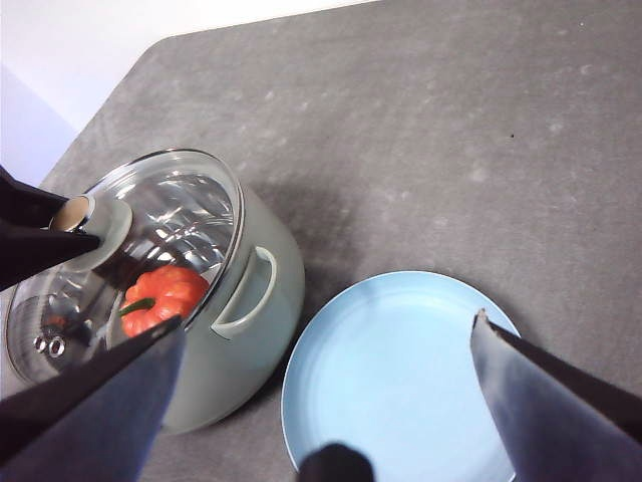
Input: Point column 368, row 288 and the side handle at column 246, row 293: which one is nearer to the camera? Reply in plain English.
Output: Of the side handle at column 246, row 293 and point column 368, row 288, the one nearer the lens is the side handle at column 246, row 293.
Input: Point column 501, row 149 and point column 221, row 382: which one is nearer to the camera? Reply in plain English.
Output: Of point column 221, row 382 and point column 501, row 149, the one nearer the lens is point column 221, row 382.
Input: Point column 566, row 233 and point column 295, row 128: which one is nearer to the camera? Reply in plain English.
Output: Of point column 295, row 128 and point column 566, row 233, the one nearer the lens is point column 566, row 233.
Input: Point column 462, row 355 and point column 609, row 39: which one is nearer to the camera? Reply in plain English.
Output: Of point column 609, row 39 and point column 462, row 355, the one nearer the lens is point column 462, row 355.
